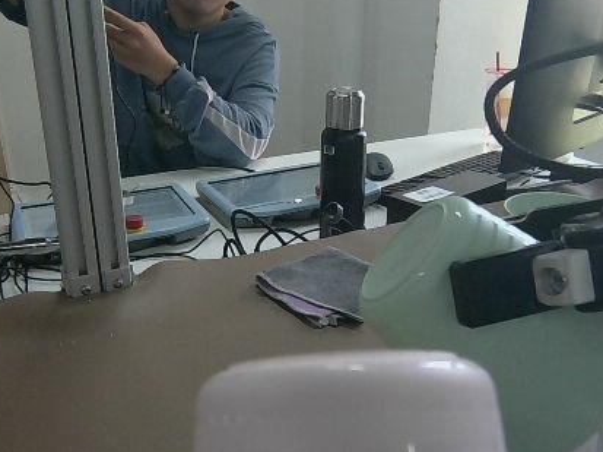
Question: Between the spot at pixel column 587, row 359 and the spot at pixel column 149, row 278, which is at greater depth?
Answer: The spot at pixel column 149, row 278

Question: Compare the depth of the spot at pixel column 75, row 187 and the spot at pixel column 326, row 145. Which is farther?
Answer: The spot at pixel column 326, row 145

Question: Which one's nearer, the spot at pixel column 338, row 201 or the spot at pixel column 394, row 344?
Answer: The spot at pixel column 394, row 344

